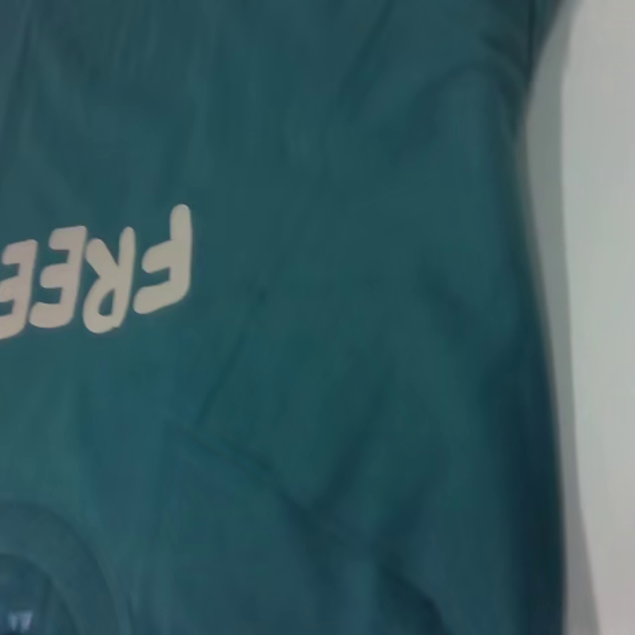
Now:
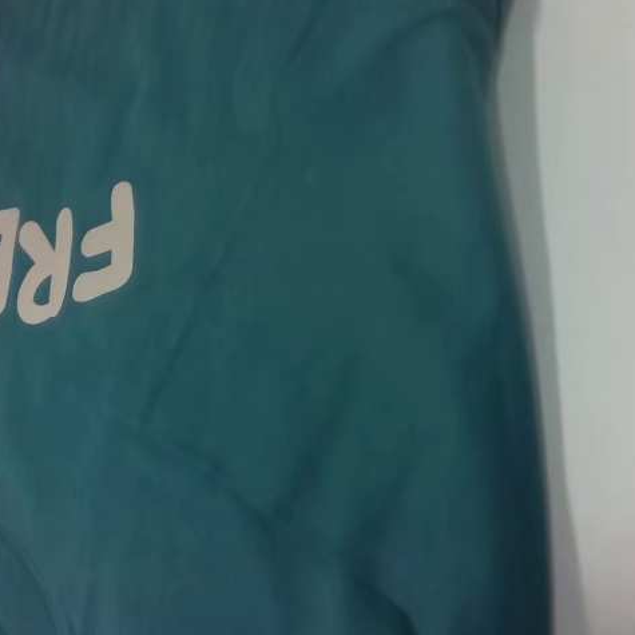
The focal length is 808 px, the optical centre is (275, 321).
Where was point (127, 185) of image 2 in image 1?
[185, 207]
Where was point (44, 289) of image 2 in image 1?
[108, 301]
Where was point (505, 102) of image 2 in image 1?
[532, 142]
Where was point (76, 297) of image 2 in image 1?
[138, 309]
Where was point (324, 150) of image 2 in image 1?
[365, 181]
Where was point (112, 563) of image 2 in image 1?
[168, 551]
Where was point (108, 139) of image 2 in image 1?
[168, 165]
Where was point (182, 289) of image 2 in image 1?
[234, 304]
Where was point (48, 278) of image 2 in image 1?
[112, 291]
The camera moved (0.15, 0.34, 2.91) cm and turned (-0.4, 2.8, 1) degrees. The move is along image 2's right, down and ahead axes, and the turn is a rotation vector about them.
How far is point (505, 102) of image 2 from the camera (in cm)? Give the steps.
In image 1: (532, 142)
Lens distortion: small
Without the rotation = (532, 142) rotated by (0.4, -2.8, -1) degrees = (486, 135)
Parallax in y = 135 - 102 = 33 px
Pixels from centre = 135 - 321 = -186 px
Depth = (focal length × move down - pixels from centre × move ahead) / parallax = (808 × 0.34 - (-186) × 2.91) / 33 = (274.72 - (-541.26)) / 33 = 815.98 / 33 = 24.7 cm
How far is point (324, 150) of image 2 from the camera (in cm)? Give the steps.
In image 1: (365, 181)
Lens distortion: small
Without the rotation = (365, 181) rotated by (0.4, -2.8, -1) degrees = (323, 175)
Parallax in y = 175 - 150 = 25 px
Pixels from centre = 175 - 321 = -146 px
Depth = (focal length × move down - pixels from centre × move ahead) / parallax = (808 × 0.34 - (-146) × 2.91) / 25 = (274.72 - (-424.86)) / 25 = 699.58 / 25 = 28.0 cm
